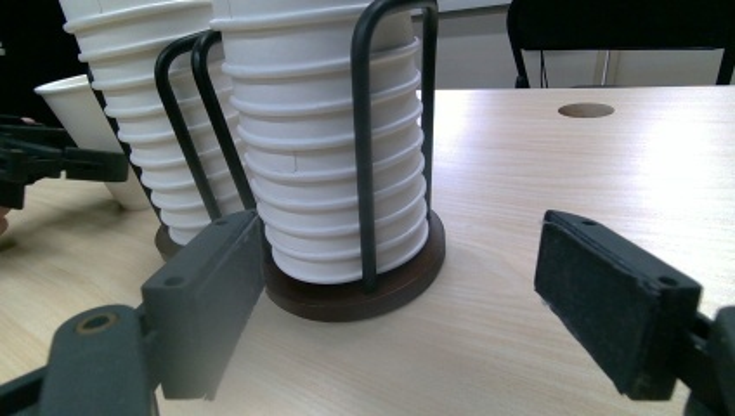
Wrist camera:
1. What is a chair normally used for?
A chair is normally used for sitting on.
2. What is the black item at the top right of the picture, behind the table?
It is part of a black chair.
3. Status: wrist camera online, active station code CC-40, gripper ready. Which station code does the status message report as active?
CC-40
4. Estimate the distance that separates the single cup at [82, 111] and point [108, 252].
approximately 10.4cm
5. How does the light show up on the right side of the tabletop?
It makes a bright, pale glare on the tabletop's surface.
